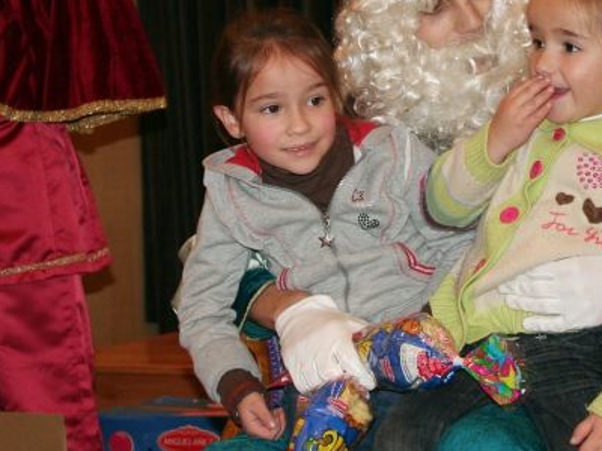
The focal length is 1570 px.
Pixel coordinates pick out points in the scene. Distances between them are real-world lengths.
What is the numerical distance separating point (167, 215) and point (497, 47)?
3.26 metres

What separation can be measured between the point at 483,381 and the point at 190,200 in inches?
147

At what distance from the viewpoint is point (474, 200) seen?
2256mm

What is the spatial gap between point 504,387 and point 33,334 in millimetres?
1627

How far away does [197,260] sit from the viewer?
243 cm

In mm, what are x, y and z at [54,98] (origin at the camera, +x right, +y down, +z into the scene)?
(-526, -272, 3376)

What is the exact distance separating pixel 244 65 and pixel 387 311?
0.43m

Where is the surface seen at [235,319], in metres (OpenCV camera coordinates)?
(-0.10, 0.14, 2.41)

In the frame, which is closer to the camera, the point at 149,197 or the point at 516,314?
the point at 516,314

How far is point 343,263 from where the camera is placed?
2.40 m

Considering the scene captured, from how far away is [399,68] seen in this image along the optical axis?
2637mm

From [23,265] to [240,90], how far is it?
113cm

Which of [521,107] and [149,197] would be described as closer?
[521,107]

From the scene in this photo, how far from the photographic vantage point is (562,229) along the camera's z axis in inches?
82.7

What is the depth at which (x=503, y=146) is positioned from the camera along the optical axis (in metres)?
2.20

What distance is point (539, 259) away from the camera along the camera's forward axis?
2.09 m

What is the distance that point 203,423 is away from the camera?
3.75 m

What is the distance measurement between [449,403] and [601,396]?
22 cm

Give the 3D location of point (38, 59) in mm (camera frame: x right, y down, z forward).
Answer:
(-561, -356, 3374)

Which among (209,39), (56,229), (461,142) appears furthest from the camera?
(209,39)

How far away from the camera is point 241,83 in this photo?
2366 mm

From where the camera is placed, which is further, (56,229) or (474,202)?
(56,229)

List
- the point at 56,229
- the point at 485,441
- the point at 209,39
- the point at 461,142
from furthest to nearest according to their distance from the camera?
the point at 209,39
the point at 56,229
the point at 461,142
the point at 485,441
